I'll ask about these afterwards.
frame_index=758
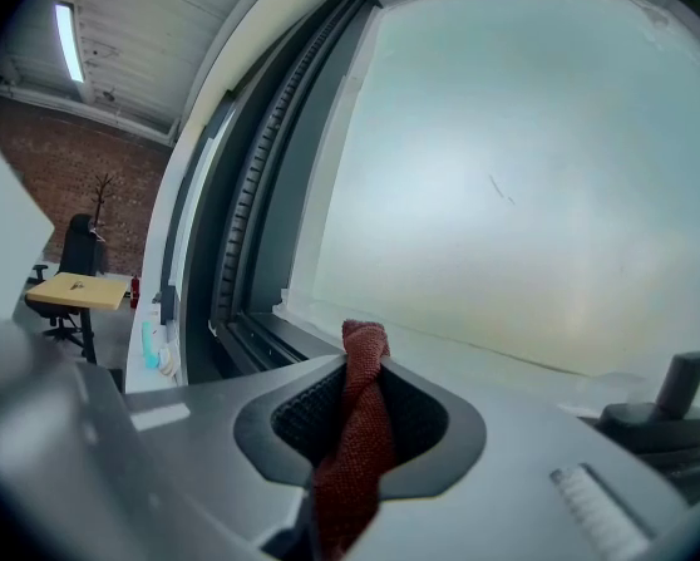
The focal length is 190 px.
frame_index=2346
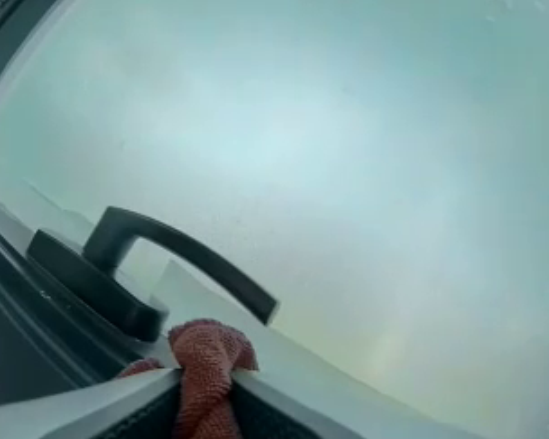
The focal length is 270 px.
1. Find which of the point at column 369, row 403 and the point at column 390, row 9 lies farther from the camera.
The farther one is the point at column 390, row 9.
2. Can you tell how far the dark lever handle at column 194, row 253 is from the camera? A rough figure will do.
Close to 134 millimetres.
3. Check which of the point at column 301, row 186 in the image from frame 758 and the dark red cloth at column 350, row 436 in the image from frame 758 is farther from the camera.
The point at column 301, row 186 in the image from frame 758 is the more distant one.
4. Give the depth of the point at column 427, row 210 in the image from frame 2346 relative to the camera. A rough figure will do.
Estimated at 181 millimetres.
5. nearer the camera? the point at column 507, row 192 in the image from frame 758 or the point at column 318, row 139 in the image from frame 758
The point at column 507, row 192 in the image from frame 758 is closer to the camera.
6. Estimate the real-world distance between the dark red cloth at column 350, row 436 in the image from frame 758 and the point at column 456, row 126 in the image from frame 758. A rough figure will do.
Around 248 millimetres, point to point.
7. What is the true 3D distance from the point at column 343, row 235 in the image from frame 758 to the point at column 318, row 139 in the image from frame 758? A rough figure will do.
About 160 millimetres apart.
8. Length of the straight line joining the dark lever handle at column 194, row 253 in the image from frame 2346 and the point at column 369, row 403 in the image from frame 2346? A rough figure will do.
Around 141 millimetres, point to point.
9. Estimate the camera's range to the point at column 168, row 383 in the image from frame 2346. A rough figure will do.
Around 81 millimetres.
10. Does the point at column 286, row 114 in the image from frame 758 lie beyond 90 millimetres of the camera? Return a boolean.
true
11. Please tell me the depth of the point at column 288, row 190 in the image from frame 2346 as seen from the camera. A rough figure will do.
It's roughly 188 millimetres from the lens.
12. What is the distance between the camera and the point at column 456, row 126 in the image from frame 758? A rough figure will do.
It's about 129 millimetres away.
